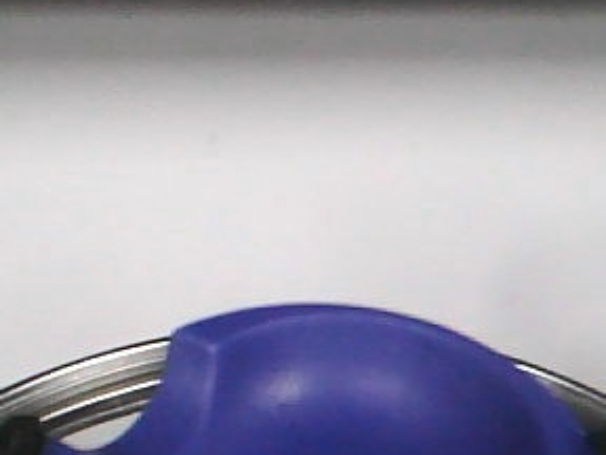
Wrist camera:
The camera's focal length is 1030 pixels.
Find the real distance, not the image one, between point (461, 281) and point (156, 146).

5.3 inches

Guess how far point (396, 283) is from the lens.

16.5 inches

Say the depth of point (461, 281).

16.6 inches

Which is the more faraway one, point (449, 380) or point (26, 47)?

Point (26, 47)

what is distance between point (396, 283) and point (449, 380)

11.5 inches

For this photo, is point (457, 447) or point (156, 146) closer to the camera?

Point (457, 447)

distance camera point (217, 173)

15.3 inches

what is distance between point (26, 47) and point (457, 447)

11.0 inches

